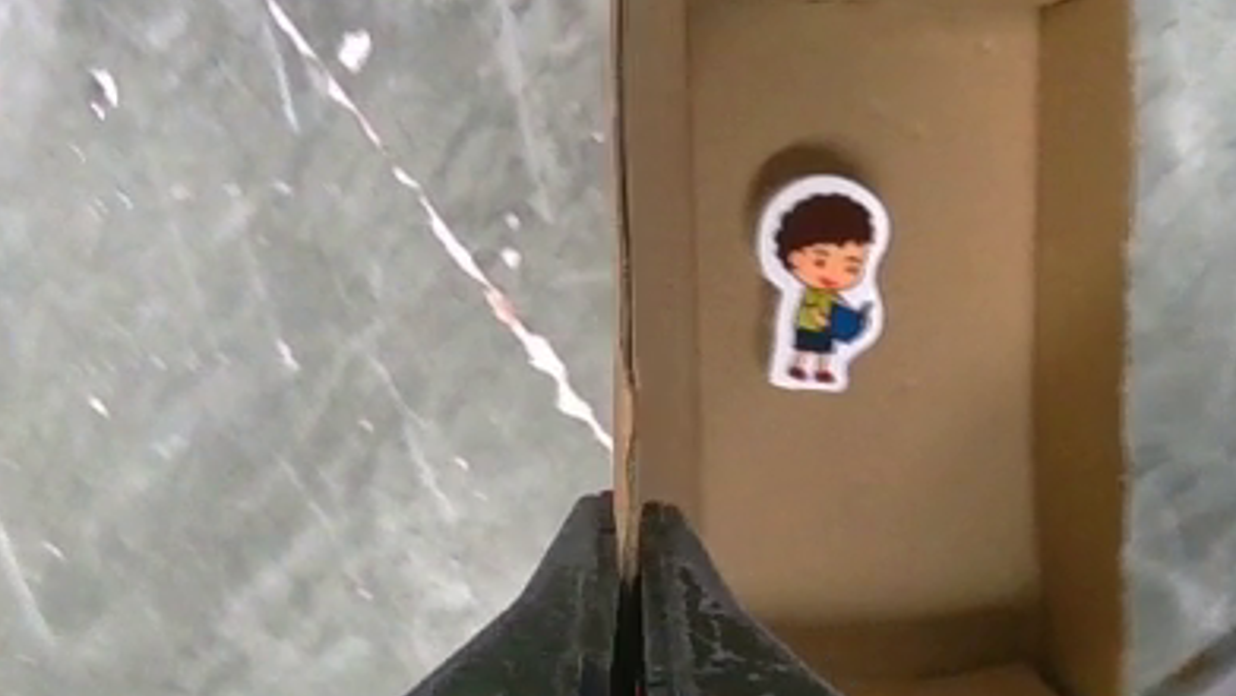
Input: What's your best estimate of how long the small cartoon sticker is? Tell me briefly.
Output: About 5.0 cm, I think.
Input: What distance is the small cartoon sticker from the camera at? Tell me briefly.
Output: Its depth is about 29.0 cm.
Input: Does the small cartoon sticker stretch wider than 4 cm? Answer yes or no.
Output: No
